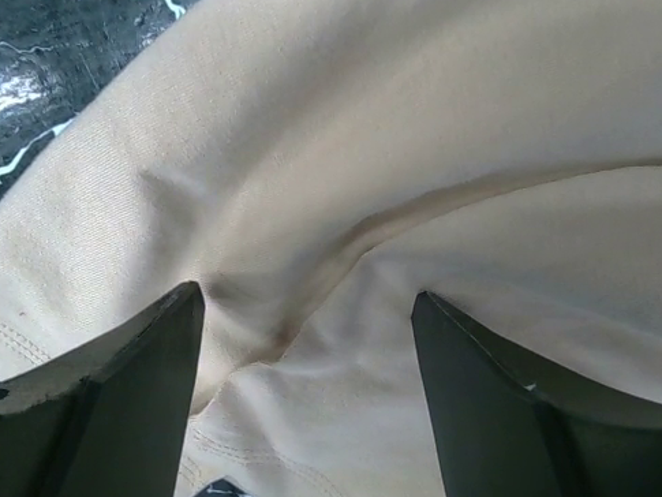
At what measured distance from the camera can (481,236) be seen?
13.2cm

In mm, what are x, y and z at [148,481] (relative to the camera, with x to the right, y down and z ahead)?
(-36, 45, 103)

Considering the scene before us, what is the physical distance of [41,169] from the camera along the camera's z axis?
0.138 meters

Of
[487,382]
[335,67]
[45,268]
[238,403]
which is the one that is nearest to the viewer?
[487,382]

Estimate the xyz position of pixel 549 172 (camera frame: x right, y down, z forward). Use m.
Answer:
(0.051, -0.018, 0.126)

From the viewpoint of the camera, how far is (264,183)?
5.28 inches

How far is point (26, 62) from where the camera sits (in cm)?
13.3

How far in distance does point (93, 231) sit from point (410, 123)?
89 mm

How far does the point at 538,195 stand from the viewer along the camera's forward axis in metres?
0.128

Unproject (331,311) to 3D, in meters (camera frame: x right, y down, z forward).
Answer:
(0.000, 0.018, 0.150)

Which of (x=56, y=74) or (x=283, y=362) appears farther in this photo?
(x=283, y=362)

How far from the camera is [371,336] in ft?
0.499

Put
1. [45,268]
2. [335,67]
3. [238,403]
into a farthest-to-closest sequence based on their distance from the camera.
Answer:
[238,403] → [45,268] → [335,67]

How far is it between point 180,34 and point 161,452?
0.300 ft

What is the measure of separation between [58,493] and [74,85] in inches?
4.14

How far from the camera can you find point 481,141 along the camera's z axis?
0.121 metres

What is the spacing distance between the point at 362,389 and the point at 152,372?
0.075 meters

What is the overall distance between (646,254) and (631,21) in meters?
0.054

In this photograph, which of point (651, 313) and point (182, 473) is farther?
point (182, 473)

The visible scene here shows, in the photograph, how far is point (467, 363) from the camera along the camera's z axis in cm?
10.3

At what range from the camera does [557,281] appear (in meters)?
0.135

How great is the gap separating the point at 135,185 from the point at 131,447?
2.63 inches

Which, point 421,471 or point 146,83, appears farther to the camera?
point 421,471
